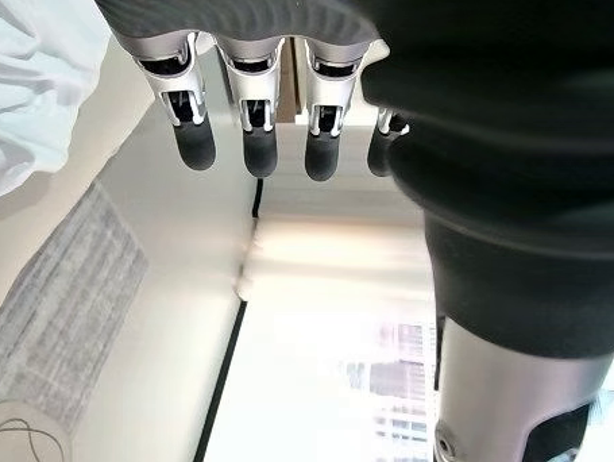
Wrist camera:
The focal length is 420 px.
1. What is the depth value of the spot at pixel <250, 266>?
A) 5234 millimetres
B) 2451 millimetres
B
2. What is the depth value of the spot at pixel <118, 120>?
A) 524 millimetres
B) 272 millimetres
A
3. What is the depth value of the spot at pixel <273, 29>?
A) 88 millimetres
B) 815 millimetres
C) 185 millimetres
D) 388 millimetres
A
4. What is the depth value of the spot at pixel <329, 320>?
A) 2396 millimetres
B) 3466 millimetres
A
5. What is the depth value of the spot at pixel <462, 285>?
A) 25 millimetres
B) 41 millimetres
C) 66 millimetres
C
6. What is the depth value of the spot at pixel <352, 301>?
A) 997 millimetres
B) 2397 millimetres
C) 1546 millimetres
B
